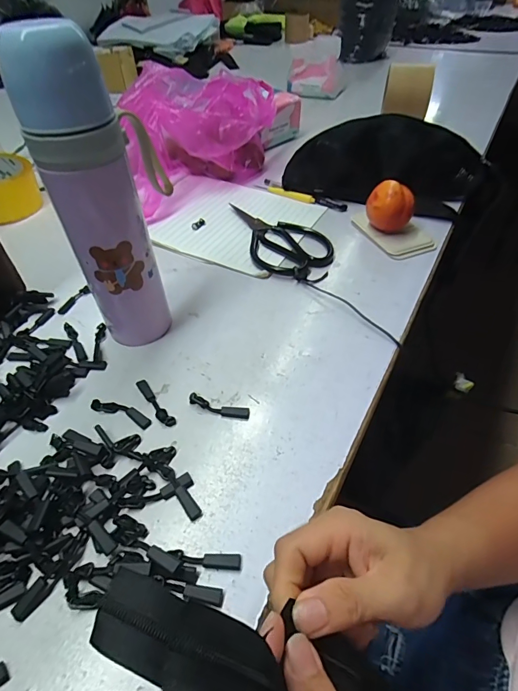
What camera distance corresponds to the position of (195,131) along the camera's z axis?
0.536 m

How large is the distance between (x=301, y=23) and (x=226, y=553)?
169.4 centimetres

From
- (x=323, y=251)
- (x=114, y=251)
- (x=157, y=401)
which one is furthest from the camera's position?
(x=323, y=251)

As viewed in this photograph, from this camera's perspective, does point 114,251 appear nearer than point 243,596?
No

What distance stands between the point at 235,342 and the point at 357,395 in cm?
12.8

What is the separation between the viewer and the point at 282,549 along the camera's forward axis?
8.01 inches

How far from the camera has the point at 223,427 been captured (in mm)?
320

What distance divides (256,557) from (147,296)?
23.3 cm

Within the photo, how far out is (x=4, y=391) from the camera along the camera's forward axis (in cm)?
34.2

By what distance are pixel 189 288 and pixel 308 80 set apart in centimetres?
72.4

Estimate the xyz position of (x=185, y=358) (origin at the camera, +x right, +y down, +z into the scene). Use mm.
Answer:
(-71, 13, 373)

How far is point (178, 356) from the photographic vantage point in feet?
1.232

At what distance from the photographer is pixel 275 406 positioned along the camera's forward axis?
1.090 feet

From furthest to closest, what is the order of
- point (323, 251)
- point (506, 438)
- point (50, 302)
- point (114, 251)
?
point (506, 438) > point (323, 251) > point (50, 302) > point (114, 251)

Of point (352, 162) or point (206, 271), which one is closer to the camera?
point (206, 271)

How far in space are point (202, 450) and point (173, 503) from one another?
4.4cm

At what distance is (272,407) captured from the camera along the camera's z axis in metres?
0.332

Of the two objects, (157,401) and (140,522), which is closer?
(140,522)

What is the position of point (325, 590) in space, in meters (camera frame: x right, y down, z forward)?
(0.033, 0.121, 0.190)

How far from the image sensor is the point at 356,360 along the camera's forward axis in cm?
36.8

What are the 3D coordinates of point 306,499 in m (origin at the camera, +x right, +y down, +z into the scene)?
(0.034, 0.111, 0.278)

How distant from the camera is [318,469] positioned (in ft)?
0.963

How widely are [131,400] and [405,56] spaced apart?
4.918 feet
